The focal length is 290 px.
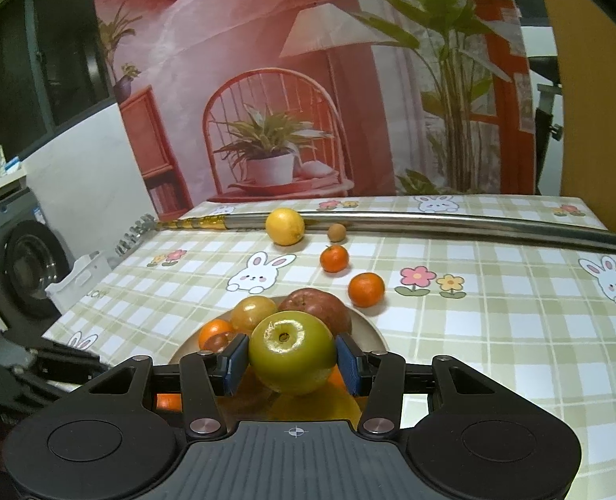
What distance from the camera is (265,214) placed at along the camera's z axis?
504 mm

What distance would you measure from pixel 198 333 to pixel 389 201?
1.300 ft

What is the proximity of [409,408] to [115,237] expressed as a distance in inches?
61.99

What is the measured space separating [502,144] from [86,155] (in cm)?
167.7

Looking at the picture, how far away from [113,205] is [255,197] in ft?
3.019

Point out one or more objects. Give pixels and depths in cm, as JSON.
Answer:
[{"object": "smooth green apple", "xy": [292, 352], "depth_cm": 12.4}, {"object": "table", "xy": [484, 330], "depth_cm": 22.6}, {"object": "long metal rod", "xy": [445, 223], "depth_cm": 36.3}]

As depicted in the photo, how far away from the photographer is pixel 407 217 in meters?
0.388

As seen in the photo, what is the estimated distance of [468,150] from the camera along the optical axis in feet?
2.000

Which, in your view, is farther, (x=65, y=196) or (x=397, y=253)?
(x=65, y=196)

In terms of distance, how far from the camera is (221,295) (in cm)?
36.4

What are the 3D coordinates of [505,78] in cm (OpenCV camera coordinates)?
(45.7, -40.5, 48.3)

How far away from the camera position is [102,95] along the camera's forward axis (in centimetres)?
125.7

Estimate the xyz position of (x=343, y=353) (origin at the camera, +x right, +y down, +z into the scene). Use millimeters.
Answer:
(16, 45, 122)

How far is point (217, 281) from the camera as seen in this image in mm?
396

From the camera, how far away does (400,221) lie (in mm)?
393

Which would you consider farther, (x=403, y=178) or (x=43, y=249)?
(x=43, y=249)

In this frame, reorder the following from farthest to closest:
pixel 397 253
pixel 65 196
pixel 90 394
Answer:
pixel 65 196 > pixel 397 253 > pixel 90 394

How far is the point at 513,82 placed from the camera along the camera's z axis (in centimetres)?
47.9
